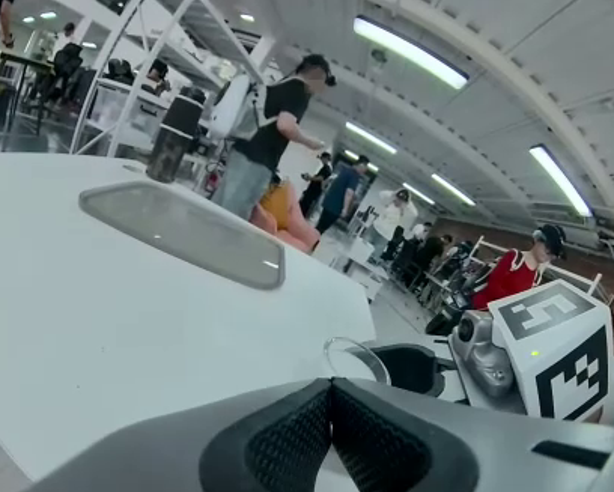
Quick one: the surface at 510,340 or the surface at 382,152, which is farther out from the camera? -> The surface at 382,152.
Quick one: the surface at 235,116 or the surface at 206,169, which is farther out from the camera? -> The surface at 206,169.
Quick one: the surface at 322,134 or the surface at 425,119, which is farther out from the camera? -> The surface at 322,134.
The surface at 142,199 to the surface at 235,116, how far in m? -> Around 1.07 metres.
Please estimate how far the surface at 382,152 lies from the surface at 322,134. In m, please. -> Around 1.31 metres.
Find the distance between the surface at 510,340 and the surface at 425,119. In m, please. -> Around 4.18 metres.
depth from camera for the surface at 142,199
In m, please. -> Around 0.40 metres.
